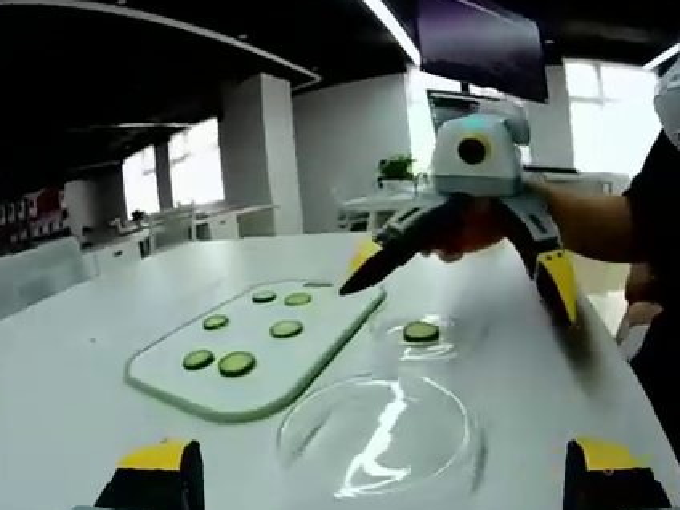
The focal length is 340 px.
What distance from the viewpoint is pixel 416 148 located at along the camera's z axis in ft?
14.98

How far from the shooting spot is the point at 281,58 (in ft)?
12.44

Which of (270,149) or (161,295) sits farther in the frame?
(270,149)

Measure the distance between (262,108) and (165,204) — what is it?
2.95 metres

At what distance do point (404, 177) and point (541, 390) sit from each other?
2.86 m

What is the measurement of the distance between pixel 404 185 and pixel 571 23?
309.9 centimetres

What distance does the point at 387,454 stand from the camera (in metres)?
0.16

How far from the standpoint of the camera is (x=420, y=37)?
77.0 centimetres

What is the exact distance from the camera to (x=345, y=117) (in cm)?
491.2

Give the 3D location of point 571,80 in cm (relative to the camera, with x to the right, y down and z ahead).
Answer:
(318.8, -261.1, 355.3)

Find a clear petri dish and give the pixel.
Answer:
(422, 344)

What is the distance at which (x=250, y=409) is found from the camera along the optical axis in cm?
20.8

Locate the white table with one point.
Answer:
[53, 419]

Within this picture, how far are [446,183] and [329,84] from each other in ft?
17.51

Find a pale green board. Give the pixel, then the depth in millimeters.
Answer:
[259,355], 285 millimeters

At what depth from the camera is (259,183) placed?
4.43 metres

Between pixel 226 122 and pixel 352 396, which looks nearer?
pixel 352 396

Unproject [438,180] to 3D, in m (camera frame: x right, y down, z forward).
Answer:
(0.084, -0.066, 0.281)

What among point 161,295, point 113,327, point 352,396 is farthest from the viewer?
point 161,295

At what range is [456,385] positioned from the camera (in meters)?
0.21
